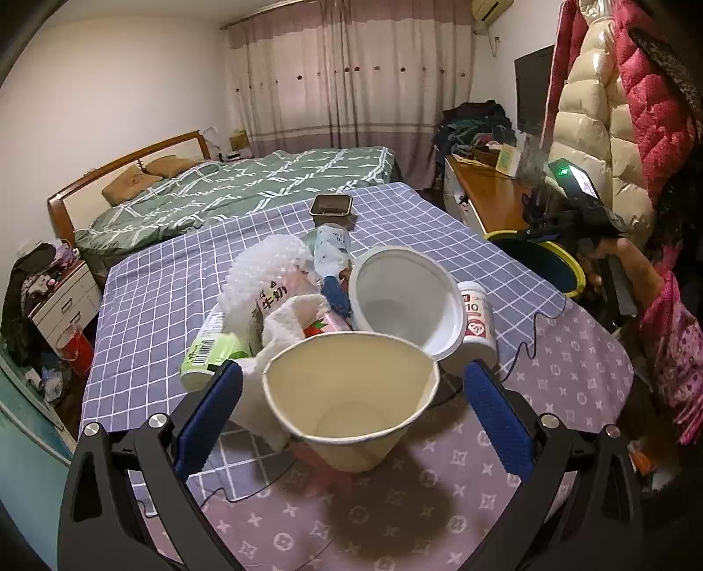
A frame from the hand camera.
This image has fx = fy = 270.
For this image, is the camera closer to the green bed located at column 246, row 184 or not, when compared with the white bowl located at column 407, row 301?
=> No
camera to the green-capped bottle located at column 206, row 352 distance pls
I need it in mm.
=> I'd estimate 173 mm.
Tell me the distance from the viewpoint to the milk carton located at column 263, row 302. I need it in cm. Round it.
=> It's 20 cm away.
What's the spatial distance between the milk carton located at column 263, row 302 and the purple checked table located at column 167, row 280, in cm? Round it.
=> 27 cm
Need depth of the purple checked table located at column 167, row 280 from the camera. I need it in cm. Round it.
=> Its depth is about 36 cm.
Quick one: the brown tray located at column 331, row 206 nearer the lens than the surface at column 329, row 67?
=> Yes
